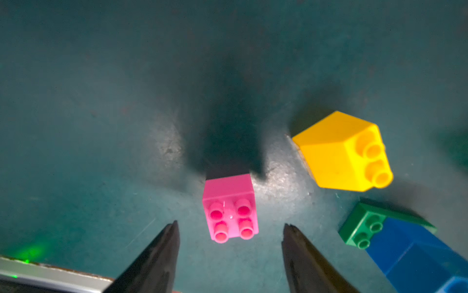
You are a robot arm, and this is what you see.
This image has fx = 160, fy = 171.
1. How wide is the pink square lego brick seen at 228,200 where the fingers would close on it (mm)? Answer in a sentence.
The physical width of the pink square lego brick seen at 228,200 comes out to 30mm.
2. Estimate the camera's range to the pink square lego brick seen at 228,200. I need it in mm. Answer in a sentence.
Along the camera's viewing axis, the pink square lego brick seen at 228,200 is 97mm out.
